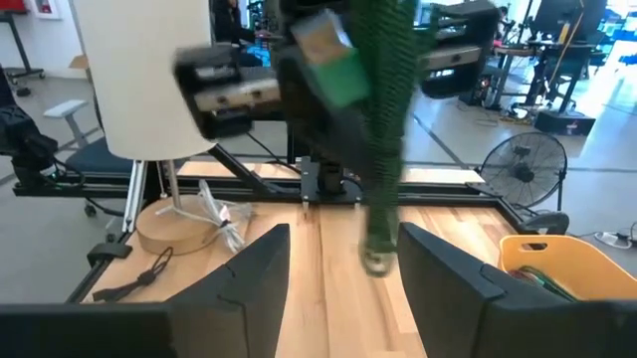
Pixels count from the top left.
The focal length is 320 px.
Query: Compute the depth of the surface at (518, 139) in camera coordinates. I need it in m.
Result: 2.203
Query: depth of the surface at (412, 41)
I need it in m.
Result: 0.109
Query: Measure the straight-line distance from the surface at (412, 41) to the surface at (290, 202). I need it in m.
Result: 0.589
